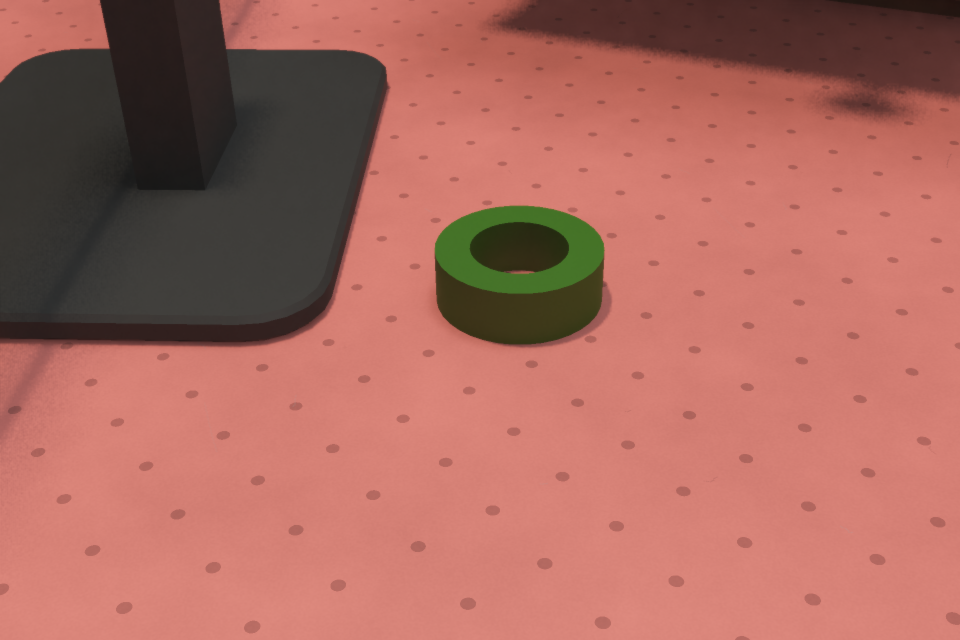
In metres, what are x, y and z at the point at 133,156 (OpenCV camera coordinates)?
(-0.125, -0.059, 0.426)

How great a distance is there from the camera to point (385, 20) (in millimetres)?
600

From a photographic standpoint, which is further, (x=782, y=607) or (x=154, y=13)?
(x=154, y=13)

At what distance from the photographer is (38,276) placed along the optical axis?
0.386m

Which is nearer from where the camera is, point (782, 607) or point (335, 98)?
point (782, 607)

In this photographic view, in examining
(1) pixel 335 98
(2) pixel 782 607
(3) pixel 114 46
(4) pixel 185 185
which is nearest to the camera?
(2) pixel 782 607

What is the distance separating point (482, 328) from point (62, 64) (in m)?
0.277

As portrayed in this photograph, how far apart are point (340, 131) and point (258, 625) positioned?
0.244 meters

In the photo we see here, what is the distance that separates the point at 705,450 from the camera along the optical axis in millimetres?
326

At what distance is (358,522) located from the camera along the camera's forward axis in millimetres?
305

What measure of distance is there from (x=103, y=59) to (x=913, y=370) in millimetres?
376

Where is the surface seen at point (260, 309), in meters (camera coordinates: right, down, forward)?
(-0.068, -0.003, 0.368)

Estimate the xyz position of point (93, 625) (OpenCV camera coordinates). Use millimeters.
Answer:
(-91, 72, 278)

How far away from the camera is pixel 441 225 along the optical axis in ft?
1.408

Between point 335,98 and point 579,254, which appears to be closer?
point 579,254

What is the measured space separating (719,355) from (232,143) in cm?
21.5

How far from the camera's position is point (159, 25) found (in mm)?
397

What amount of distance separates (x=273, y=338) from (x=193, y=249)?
5.0 centimetres

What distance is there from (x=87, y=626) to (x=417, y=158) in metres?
0.248

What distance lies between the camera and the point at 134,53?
0.403m

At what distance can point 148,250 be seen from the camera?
39.8cm

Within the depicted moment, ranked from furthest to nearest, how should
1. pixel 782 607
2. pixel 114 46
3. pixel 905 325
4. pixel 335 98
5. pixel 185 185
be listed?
1. pixel 335 98
2. pixel 185 185
3. pixel 114 46
4. pixel 905 325
5. pixel 782 607

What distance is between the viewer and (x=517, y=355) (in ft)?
1.191
